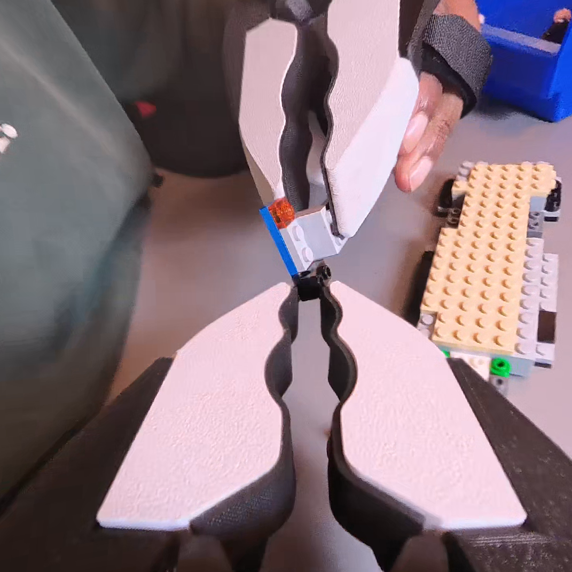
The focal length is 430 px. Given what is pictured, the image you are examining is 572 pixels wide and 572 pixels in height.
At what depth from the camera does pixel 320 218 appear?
0.463 feet

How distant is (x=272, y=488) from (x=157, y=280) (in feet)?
0.790

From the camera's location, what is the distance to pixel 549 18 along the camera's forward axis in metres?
0.395

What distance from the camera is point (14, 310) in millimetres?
219

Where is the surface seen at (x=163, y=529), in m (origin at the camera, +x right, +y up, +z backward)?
(-0.018, -0.036, -0.061)

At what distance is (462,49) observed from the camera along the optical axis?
0.521ft

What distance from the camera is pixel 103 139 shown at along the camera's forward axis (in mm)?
294

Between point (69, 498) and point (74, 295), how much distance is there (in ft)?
0.657

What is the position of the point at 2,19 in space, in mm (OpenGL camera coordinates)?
(-151, 141, -254)

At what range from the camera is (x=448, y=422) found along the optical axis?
0.250 feet

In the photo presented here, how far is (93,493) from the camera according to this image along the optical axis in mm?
67

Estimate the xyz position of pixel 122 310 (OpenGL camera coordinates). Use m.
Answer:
(-0.099, -0.017, -0.269)

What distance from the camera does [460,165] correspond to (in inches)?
11.30

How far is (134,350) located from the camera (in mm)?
252
